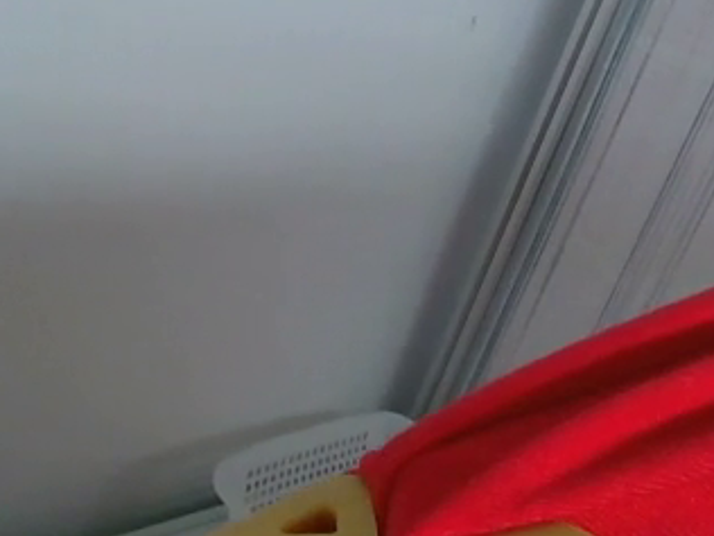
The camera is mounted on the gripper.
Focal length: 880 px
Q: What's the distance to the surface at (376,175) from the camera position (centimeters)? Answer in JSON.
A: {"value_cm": 88.1}
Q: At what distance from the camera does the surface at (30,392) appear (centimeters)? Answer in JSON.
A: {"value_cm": 75.7}
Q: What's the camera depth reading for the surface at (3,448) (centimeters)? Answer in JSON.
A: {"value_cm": 77.3}
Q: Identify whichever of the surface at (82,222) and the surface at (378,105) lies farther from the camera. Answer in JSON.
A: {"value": "surface at (378,105)"}
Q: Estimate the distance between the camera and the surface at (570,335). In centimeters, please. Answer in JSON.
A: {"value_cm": 93.6}
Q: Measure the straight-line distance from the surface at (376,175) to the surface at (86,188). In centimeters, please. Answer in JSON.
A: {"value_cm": 30.5}
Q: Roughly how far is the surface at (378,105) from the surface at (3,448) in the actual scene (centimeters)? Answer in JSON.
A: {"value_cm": 45.0}
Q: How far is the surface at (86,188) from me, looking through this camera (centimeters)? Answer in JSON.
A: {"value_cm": 68.0}
